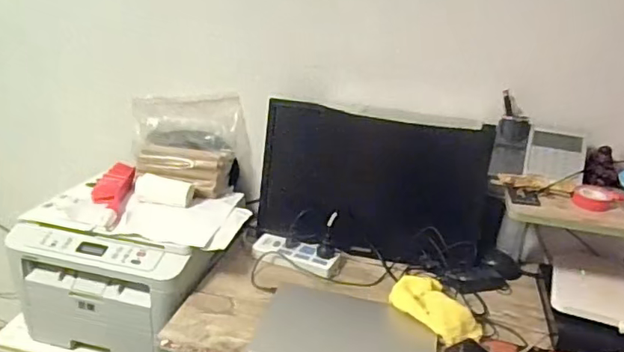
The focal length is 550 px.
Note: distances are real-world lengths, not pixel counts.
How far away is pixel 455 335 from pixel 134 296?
594mm

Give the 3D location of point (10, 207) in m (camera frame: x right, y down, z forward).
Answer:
(-0.998, 0.105, 1.807)

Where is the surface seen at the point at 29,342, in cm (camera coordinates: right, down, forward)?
(-59.1, 34.8, 114.1)

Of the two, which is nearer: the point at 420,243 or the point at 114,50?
the point at 420,243

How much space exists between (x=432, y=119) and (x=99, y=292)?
0.740 metres

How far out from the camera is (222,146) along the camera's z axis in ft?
4.087

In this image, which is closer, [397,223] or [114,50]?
[397,223]

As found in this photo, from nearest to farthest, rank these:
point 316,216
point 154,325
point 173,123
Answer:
point 154,325 → point 316,216 → point 173,123

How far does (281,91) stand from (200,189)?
0.915 feet

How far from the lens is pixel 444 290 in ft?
3.363

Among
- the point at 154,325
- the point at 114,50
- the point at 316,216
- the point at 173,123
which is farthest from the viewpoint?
the point at 114,50

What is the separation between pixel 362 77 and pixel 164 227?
0.502 meters

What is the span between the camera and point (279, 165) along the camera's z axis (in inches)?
47.10

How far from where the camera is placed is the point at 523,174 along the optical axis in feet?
3.452

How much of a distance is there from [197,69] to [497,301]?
0.836m

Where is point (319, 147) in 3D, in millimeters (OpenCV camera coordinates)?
(17, -62, 1184)

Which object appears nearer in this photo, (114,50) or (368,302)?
(368,302)

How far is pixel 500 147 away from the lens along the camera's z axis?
109.2cm

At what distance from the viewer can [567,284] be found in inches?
40.49

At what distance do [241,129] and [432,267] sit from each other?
517mm

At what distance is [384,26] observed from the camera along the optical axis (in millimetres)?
1086

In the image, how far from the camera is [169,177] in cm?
120.1

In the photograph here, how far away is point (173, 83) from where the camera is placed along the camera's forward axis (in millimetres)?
1296
